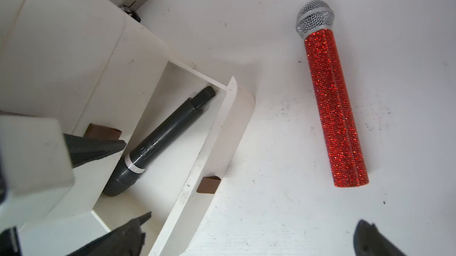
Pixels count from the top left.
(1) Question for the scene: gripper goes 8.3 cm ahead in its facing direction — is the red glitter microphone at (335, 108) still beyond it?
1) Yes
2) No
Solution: 1) Yes
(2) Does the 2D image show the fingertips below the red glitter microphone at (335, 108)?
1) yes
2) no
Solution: 1) yes
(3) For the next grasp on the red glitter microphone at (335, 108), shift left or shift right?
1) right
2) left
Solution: 1) right
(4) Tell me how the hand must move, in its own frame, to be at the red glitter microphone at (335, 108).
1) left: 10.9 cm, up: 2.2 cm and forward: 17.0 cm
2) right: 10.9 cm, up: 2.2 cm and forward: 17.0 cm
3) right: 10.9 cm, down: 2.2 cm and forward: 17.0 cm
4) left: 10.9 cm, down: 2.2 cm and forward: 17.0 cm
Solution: 3) right: 10.9 cm, down: 2.2 cm and forward: 17.0 cm
